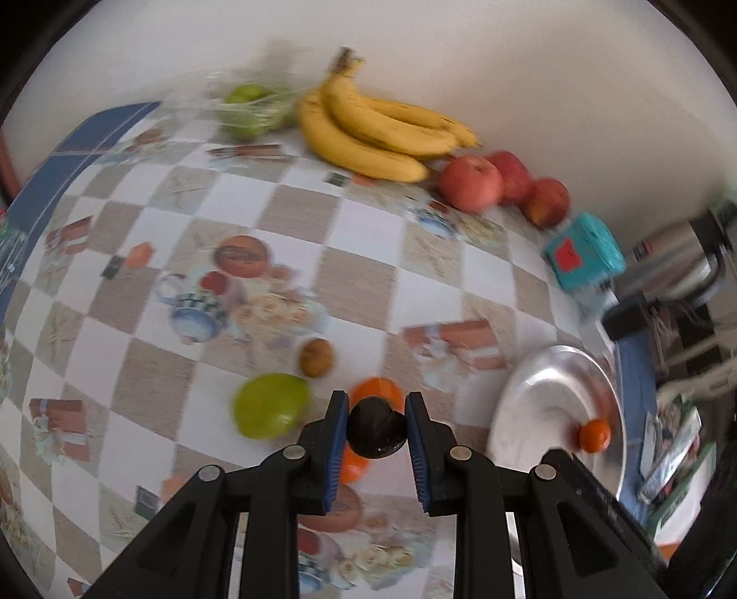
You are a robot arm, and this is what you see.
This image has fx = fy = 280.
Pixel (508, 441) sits 21 cm from the camera.
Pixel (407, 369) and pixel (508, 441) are 11 cm apart.
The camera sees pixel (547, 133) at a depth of 29 cm.
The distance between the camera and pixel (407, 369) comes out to 22 cm.
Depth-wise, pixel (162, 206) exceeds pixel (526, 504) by 14 cm.
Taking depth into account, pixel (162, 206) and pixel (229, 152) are 10 cm apart.
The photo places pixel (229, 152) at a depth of 25 cm.
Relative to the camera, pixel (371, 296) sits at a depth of 23 cm.
